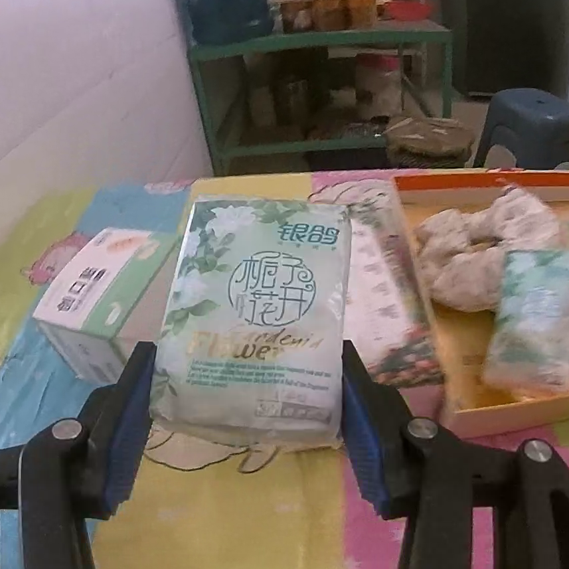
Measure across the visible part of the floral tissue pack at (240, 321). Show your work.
True size ≈ 5.1 cm
Endpoints: (165, 317), (342, 327)
Apparent size = sqrt((342 - 165)^2 + (327 - 317)^2) = 177 px
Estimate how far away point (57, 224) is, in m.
0.442
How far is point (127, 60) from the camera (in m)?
0.797
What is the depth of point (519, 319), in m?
0.173
